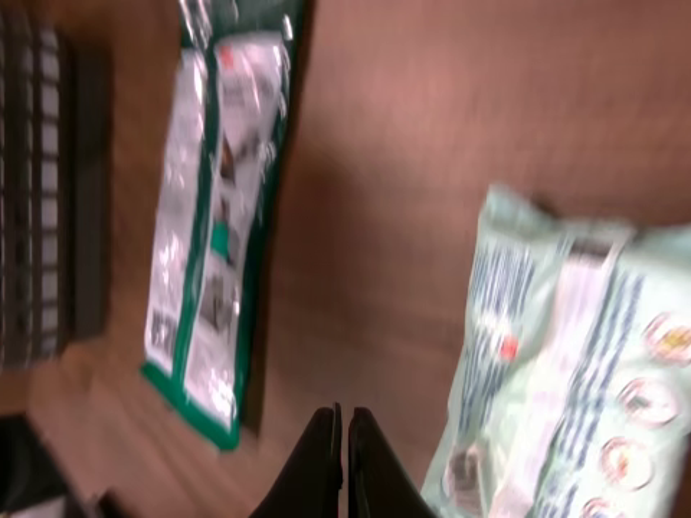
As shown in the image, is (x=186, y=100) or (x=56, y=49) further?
(x=56, y=49)

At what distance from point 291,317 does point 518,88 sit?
168mm

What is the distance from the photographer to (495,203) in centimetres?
17.7

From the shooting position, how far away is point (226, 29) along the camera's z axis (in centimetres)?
29.3

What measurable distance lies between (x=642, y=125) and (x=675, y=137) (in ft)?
0.03

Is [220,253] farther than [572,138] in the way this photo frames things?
Yes

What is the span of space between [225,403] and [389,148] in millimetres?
191

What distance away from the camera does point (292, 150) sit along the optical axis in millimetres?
266

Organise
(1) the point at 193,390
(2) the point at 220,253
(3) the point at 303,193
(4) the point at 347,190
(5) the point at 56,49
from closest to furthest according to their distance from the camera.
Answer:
(4) the point at 347,190, (3) the point at 303,193, (2) the point at 220,253, (1) the point at 193,390, (5) the point at 56,49

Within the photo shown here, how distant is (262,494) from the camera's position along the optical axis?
0.974 feet

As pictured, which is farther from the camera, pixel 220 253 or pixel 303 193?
pixel 220 253

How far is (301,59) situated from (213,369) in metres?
0.20

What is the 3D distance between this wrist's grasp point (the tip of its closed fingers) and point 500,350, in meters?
0.08

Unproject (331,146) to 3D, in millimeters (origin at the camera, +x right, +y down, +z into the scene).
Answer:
(-7, -59, 244)

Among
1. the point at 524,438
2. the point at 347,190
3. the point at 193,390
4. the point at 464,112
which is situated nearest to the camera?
the point at 524,438

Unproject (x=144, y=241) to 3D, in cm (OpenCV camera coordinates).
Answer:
(-18.0, -1.6, 41.8)

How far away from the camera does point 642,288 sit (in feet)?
0.41

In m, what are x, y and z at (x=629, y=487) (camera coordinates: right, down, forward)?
(0.078, 0.063, 0.128)

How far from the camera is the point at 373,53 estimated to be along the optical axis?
0.22 meters

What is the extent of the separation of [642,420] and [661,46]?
111 mm

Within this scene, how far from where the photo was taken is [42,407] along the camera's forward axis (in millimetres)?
719

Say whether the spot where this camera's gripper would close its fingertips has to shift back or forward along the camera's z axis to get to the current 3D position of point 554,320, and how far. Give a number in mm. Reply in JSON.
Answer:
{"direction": "forward", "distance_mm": 46}

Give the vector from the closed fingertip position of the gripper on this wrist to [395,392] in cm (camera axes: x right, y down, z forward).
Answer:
(2.4, 2.8, 12.4)

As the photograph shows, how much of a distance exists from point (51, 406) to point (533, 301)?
74.9cm

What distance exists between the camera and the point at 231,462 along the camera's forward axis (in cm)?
32.3

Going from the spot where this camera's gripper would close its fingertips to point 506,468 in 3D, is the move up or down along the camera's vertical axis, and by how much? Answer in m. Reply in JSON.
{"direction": "down", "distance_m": 0.034}

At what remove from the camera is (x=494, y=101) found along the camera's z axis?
18.0cm
